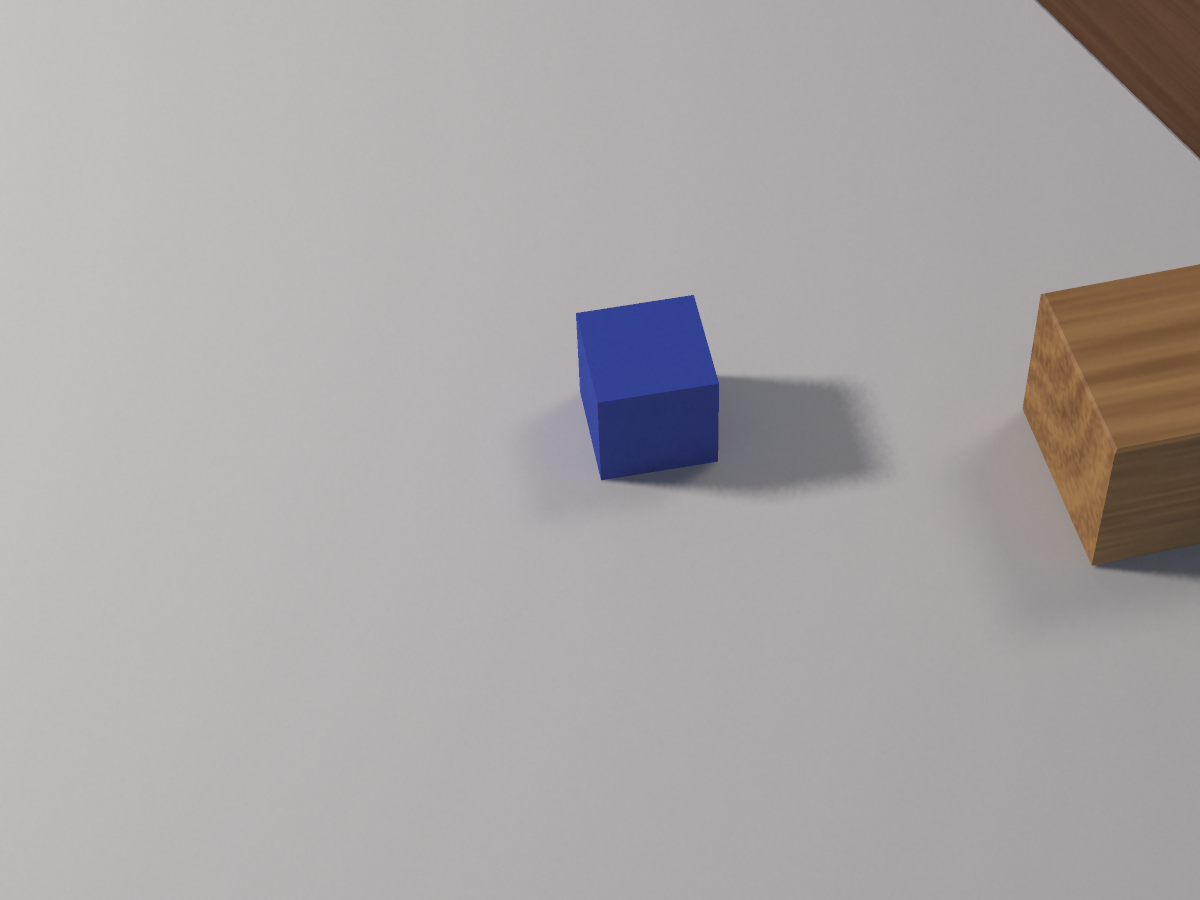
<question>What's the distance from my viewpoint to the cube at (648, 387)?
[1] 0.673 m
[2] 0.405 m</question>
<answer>2</answer>
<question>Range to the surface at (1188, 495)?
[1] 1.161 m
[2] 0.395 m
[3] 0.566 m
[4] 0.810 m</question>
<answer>2</answer>
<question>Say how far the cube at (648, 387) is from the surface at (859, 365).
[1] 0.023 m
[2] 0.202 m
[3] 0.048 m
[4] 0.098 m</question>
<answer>3</answer>
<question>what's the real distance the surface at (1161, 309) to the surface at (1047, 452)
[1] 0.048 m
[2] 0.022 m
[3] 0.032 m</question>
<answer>3</answer>
